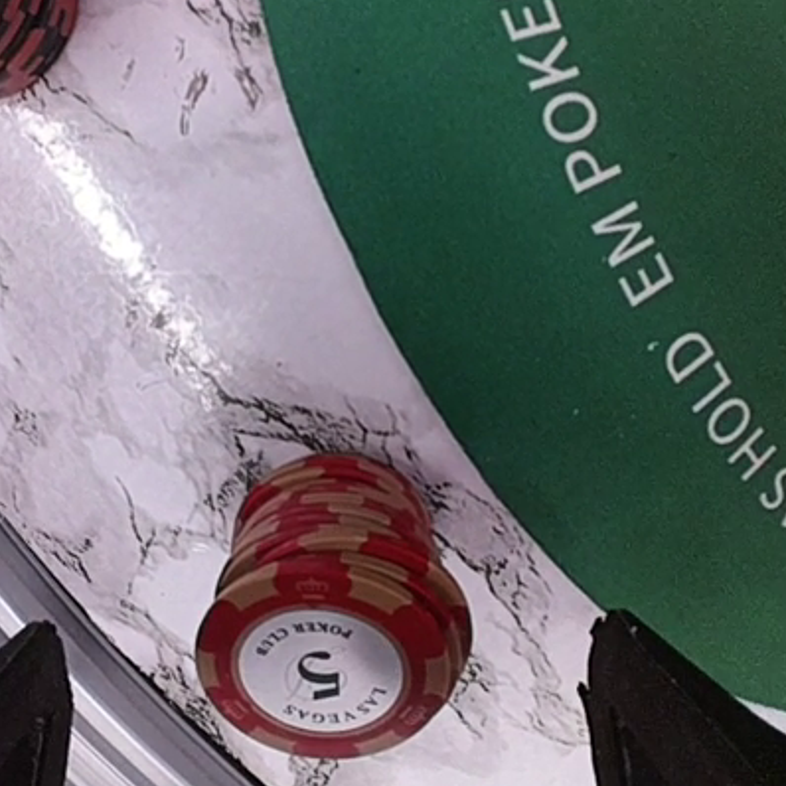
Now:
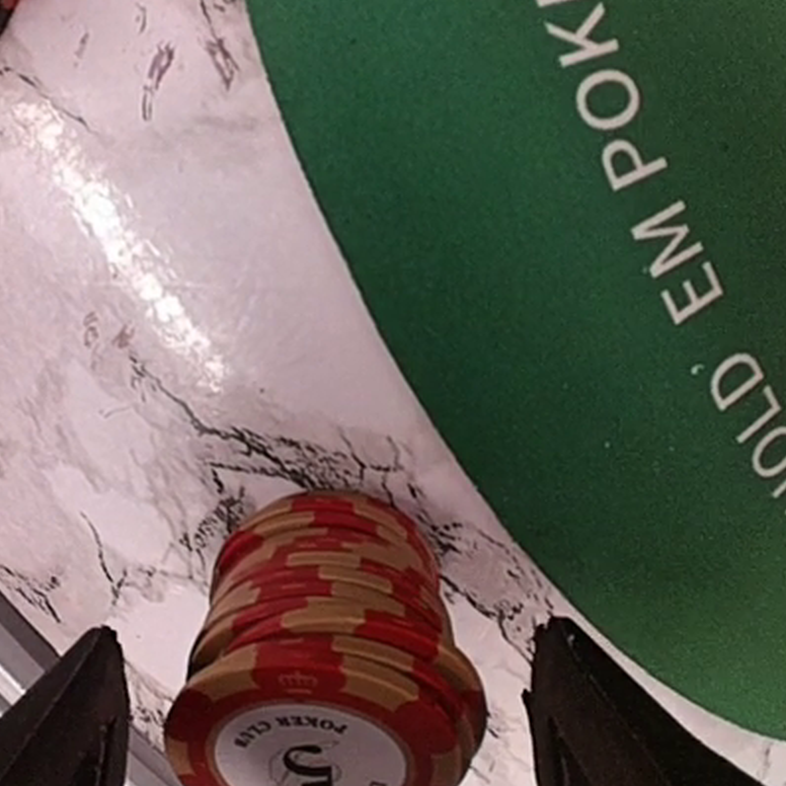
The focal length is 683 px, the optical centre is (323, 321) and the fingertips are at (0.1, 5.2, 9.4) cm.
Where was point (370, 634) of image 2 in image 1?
[372, 551]
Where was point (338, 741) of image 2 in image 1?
[345, 646]
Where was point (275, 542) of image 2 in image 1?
[290, 489]
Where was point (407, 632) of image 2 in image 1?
[403, 551]
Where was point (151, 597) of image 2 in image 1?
[175, 555]
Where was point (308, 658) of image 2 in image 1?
[320, 567]
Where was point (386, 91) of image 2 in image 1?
[384, 112]
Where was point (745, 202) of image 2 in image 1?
[692, 202]
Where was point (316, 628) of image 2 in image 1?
[327, 546]
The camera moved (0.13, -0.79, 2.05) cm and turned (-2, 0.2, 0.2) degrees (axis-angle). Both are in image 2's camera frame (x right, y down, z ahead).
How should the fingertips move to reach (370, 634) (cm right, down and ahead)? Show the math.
Same point in image 1: (372, 551)
Lens distortion: too large to triangulate
Estimated depth ≈ 7.8 cm
Right of the camera ≈ 0.6 cm
Down from the camera ≈ 3.9 cm
Offset = (right, down, depth) − fingertips = (0.6, 3.9, 7.8) − (0.1, 5.2, 9.4) = (0.5, -1.3, -1.6) cm
Between the fingers? no
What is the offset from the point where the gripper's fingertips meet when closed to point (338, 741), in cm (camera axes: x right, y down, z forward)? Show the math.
Same point in image 1: (345, 646)
Lens distortion: too large to triangulate
Estimated depth ≈ 7.5 cm
Right of the camera ≈ 0.2 cm
Down from the camera ≈ 5.3 cm
Offset = (right, down, depth) − fingertips = (0.2, 5.3, 7.5) − (0.1, 5.2, 9.4) = (0.1, 0.1, -1.9) cm
Between the fingers? yes
